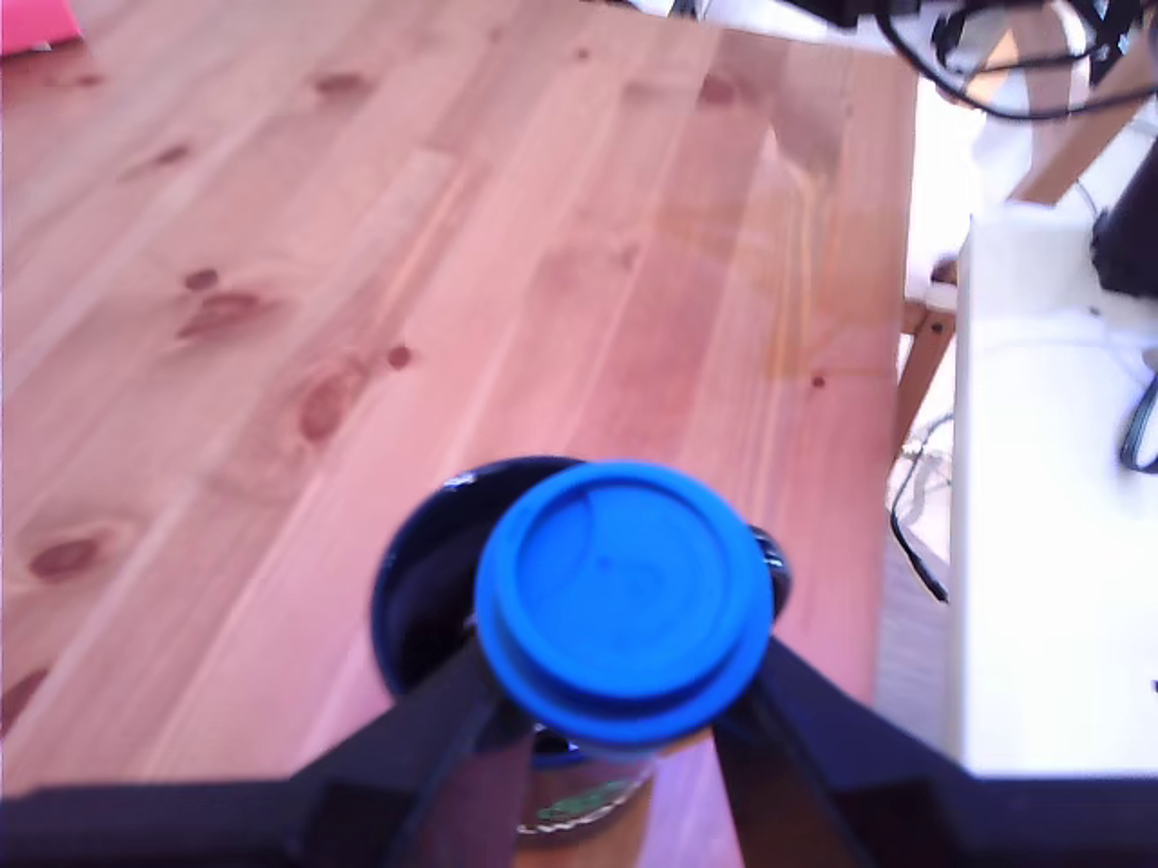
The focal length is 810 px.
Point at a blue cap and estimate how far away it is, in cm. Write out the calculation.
Position in the image: (625, 588)
Endpoints: (476, 604), (771, 604)
Size in pixels = 771 − 476 = 295 px
True size ≈ 3.6 cm
Distance = focal length × true size / size in pixels = 810 × 3.6 / 295 = 9.9 cm
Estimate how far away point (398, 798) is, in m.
0.069
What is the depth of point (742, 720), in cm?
9.8
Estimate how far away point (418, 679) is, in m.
0.218
